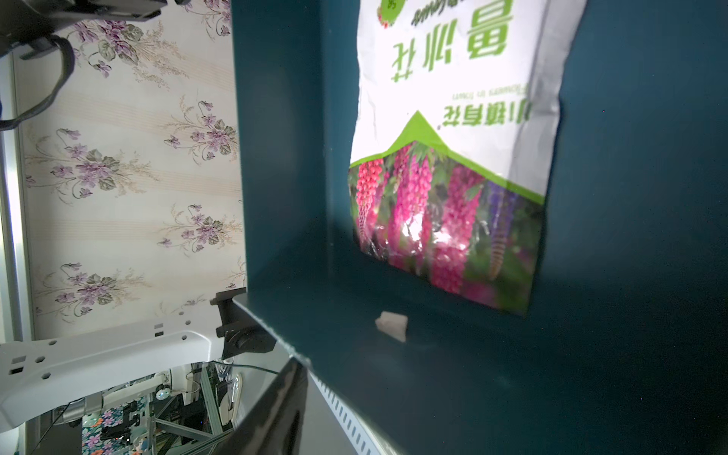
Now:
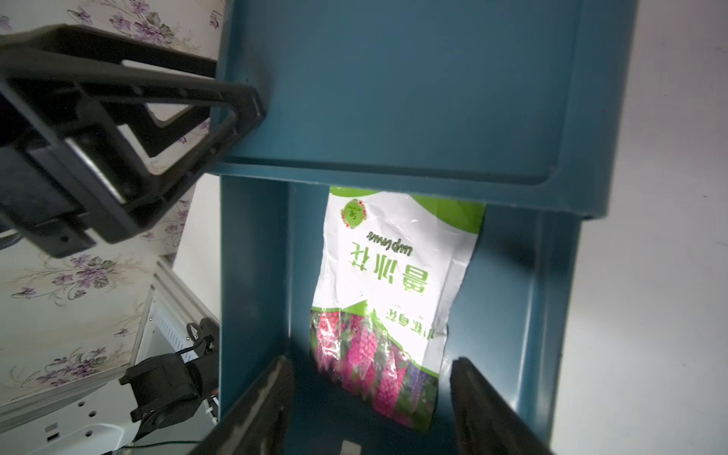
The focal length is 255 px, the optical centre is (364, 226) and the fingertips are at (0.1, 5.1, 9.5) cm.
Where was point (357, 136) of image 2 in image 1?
out of view
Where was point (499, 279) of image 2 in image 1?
out of view
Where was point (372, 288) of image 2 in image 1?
[422, 90]
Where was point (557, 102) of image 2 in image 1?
out of view
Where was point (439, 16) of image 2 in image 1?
out of view
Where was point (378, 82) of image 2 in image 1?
out of view
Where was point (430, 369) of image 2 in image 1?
[525, 188]
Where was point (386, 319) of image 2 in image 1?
[443, 127]
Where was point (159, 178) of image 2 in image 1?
out of view
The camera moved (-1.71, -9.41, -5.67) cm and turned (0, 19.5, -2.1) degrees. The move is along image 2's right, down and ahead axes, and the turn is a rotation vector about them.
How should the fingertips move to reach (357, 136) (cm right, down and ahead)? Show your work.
Match in image 1: out of view, so can't triangulate
Depth ~ 11.1 cm
Right of the camera ~ -0.3 cm
Down from the camera ~ -3.6 cm
From the fingertips = (right, down, depth) - fingertips = (-0.3, -3.6, 11.1) - (0.1, 5.1, 9.5) = (-0.4, -8.7, 1.6) cm
If I closed now, would that point be between the fingertips? no
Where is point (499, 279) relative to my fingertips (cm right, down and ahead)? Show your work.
Match in image 1: out of view, so can't triangulate
Depth ~ 14.2 cm
Right of the camera ~ 7.5 cm
Down from the camera ~ 2.8 cm
From the fingertips = (right, down, depth) - fingertips = (7.5, 2.8, 14.2) - (0.1, 5.1, 9.5) = (7.4, -2.3, 4.7) cm
If I closed now, would that point be between the fingertips? no
